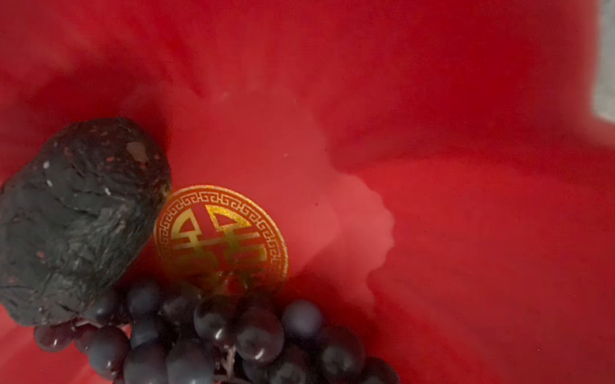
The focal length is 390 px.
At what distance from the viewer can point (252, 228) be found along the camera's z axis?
15.3 cm

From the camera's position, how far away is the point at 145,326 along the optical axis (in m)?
0.151

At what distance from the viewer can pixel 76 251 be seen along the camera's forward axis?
0.107 metres

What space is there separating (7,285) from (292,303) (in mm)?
104

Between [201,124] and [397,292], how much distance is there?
0.091m

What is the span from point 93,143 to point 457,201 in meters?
0.104

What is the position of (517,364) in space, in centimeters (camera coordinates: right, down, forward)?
(5.6, 4.5, 12.4)

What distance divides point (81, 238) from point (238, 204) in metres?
0.060

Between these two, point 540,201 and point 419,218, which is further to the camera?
point 419,218

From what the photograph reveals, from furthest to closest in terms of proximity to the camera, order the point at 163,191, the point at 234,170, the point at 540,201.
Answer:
the point at 234,170 > the point at 163,191 > the point at 540,201

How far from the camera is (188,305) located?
155 mm

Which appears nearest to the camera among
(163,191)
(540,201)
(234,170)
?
(540,201)

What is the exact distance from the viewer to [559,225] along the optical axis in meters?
0.095

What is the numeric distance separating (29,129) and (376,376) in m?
0.151

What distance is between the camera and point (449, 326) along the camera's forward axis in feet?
0.458

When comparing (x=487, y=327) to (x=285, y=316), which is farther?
(x=285, y=316)

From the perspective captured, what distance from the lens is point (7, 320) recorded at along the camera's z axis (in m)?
0.160

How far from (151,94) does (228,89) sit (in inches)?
1.14

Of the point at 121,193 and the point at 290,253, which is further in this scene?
the point at 290,253

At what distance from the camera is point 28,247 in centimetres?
10.2

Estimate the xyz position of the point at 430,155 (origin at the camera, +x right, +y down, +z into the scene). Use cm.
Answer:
(3.0, -0.9, 11.0)

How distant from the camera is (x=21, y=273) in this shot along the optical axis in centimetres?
10.4

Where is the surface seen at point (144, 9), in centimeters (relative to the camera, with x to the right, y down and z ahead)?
(-4.5, -4.7, 10.0)
